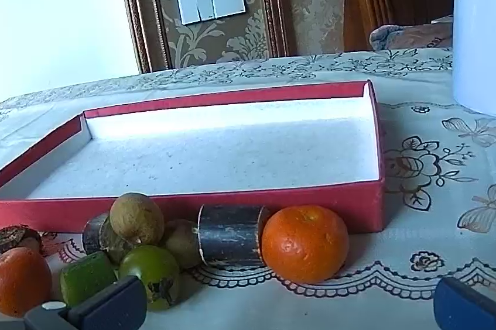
Question: In a horizontally flipped copy of this image, which side of the small tan round fruit located at (x=134, y=216) would the large orange located at (x=304, y=242) be on, left or right?
Answer: Left

Question: To set a sponge in the same half of the image as the small tan round fruit located at (x=134, y=216), should the robot put it in the right or left half?
Answer: Left

Question: If this photo were mirrored left-to-right, would the green fruit located at (x=154, y=266) appear on the left or right of the large orange located at (x=304, y=242)?
Answer: Right

